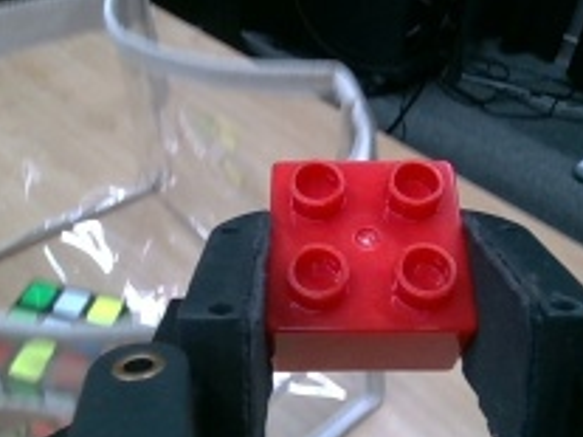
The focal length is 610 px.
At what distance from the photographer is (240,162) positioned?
1.682ft

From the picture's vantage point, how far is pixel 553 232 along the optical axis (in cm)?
48.0

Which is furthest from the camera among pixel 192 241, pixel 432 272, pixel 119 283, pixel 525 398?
pixel 192 241

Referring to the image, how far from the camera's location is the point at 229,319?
71 millimetres

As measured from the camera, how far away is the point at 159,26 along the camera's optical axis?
0.69 meters

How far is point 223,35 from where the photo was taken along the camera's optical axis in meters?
1.88

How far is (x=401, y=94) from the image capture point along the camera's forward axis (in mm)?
1942

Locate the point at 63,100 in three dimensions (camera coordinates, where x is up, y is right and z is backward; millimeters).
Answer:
(108, -208, -567)

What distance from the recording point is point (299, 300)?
0.301ft

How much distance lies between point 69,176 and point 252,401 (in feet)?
1.47

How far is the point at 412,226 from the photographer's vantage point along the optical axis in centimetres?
10.2

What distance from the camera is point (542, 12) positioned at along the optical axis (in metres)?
2.14

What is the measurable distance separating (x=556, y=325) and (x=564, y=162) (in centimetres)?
183.6

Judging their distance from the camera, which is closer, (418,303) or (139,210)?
(418,303)

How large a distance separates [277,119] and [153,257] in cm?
20.1

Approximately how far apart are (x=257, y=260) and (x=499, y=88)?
209.4 cm

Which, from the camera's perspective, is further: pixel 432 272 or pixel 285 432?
pixel 285 432

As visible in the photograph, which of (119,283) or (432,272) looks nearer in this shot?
(432,272)

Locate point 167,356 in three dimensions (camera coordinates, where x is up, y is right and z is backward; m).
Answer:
(-0.016, -0.014, -0.070)

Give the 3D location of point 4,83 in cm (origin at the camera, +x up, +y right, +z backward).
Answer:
(12.7, -26.9, -58.3)

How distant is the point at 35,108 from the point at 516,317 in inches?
21.75

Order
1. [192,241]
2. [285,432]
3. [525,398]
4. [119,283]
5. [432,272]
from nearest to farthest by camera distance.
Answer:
[525,398] → [432,272] → [285,432] → [119,283] → [192,241]

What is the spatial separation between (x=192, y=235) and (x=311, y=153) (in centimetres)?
14.1
